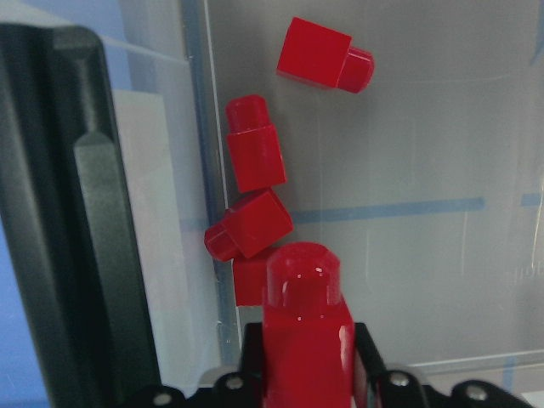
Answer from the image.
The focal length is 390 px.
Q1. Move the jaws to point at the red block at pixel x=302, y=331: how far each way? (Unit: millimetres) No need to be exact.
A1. left by 3 millimetres, up by 17 millimetres

